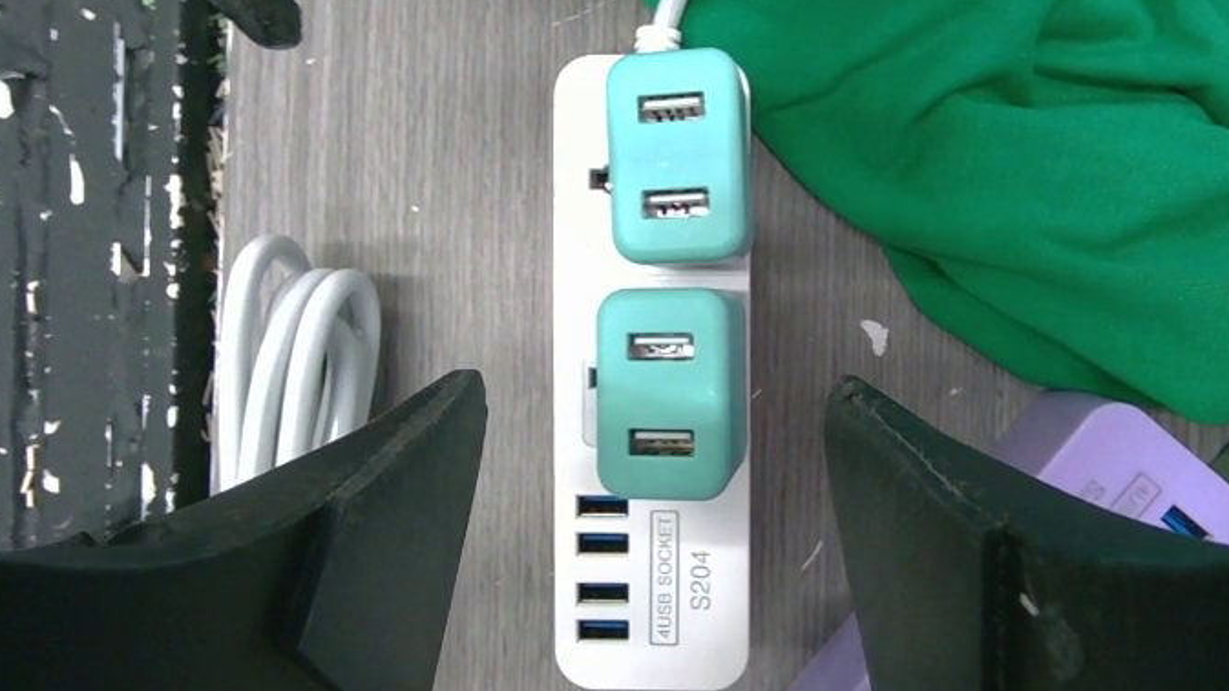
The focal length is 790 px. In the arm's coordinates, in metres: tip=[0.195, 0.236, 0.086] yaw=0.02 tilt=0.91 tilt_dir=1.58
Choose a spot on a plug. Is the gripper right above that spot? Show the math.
Plug: at (671, 329)
Where the gripper would land: (648, 390)
Offset right in the image ≈ 0.004 m
Offset up in the image ≈ 0.011 m
Image right, in the arm's axes = (cos(yaw), sin(yaw)) = (cos(0.02), sin(0.02)) = (1.000, 0.020)
Image up, in the arm's axes = (-sin(yaw), cos(yaw)) = (-0.020, 1.000)
Move = offset right × image right + offset up × image up = 0.004 × (1.000, 0.020) + 0.011 × (-0.020, 1.000) = (0.004, 0.011) m
Goal = tip + move = (0.195, 0.236) + (0.004, 0.011) = (0.199, 0.247) m
Distance to move = √(0.004² + 0.011²) = 0.012 m
Lined up (within 0.02 m)? 0.012 < 0.02, so yes
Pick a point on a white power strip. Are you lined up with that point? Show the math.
White power strip: at (665, 587)
Where the gripper would land: (648, 390)
Offset right in the image ≈ 0.004 m
Offset up in the image ≈ -0.053 m
Image right, in the arm's axes = (cos(yaw), sin(yaw)) = (cos(0.02), sin(0.02)) = (1.000, 0.020)
Image up, in the arm's axes = (-sin(yaw), cos(yaw)) = (-0.020, 1.000)
Move = offset right × image right + offset up × image up = 0.004 × (1.000, 0.020) + (-0.053) × (-0.020, 1.000) = (0.005, -0.053) m
Goal = tip + move = (0.195, 0.236) + (0.005, -0.053) = (0.200, 0.183) m
Distance to move = √(0.005² + (-0.053)²) = 0.053 m
Lined up (within 0.02 m)? 0.053 ≥ 0.02, so no
